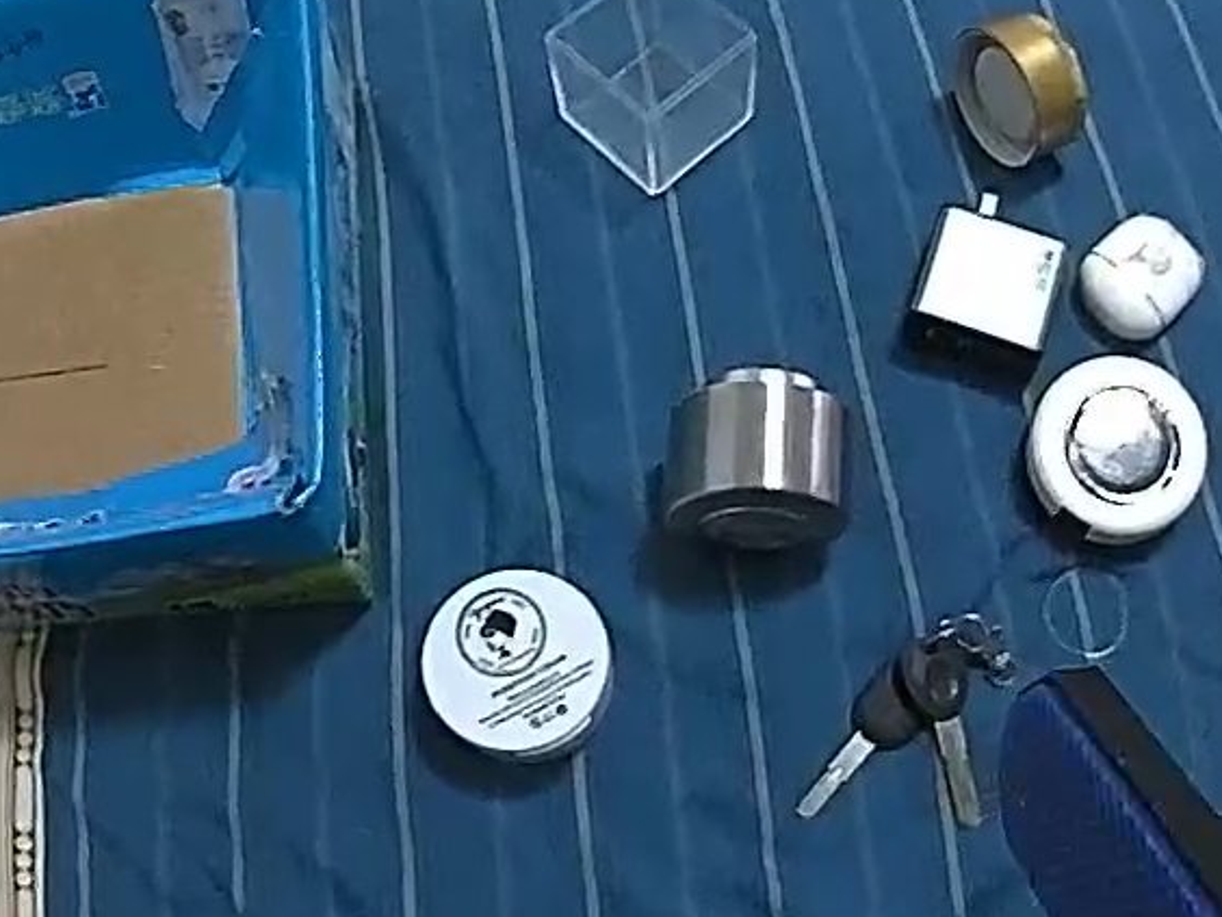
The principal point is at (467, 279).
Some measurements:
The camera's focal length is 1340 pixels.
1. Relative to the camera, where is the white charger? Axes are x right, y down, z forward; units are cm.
(20.6, -0.6, 49.5)
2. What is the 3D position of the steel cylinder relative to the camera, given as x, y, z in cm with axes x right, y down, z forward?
(10.2, 5.4, 44.6)
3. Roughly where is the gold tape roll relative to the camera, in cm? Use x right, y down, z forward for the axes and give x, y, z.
(23.1, -8.8, 50.8)
